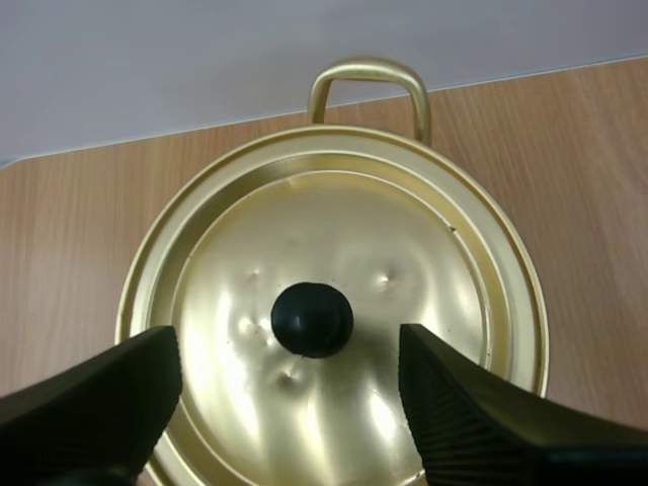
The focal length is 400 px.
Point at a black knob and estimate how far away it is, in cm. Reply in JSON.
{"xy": [313, 319], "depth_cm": 13.1}
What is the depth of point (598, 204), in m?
0.216
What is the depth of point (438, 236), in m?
0.157
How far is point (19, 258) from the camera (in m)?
0.272
